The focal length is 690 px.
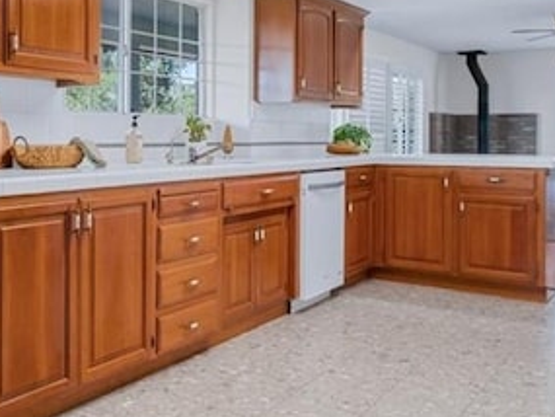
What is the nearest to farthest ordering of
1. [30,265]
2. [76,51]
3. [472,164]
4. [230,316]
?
1. [30,265]
2. [76,51]
3. [230,316]
4. [472,164]

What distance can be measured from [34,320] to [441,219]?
10.8ft

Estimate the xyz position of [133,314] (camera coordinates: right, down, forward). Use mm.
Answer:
(-588, 430, 2782)

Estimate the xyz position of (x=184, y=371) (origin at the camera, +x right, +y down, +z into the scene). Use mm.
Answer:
(-419, 710, 3073)

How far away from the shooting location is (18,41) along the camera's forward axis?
2.56m

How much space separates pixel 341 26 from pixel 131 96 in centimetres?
204

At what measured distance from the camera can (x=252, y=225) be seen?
3.66m

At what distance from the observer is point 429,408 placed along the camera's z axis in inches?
112

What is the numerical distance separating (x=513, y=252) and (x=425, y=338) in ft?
4.18

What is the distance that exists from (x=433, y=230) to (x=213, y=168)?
2.25m

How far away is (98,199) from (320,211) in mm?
1999

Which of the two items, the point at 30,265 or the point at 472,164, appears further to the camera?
the point at 472,164

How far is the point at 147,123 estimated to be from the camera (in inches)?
155

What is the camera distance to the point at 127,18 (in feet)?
12.8

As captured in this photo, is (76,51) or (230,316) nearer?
(76,51)

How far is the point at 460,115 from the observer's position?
9.91 metres

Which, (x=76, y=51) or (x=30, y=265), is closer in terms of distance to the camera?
(x=30, y=265)

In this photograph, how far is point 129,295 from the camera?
2.75 meters

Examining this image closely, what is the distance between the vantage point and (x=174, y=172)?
2948 millimetres

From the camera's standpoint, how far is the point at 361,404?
2.83m

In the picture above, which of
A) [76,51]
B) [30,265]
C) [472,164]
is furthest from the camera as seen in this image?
[472,164]

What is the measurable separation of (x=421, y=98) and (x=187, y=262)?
6135 mm

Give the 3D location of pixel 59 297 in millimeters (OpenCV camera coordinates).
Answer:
(-775, 317, 2389)
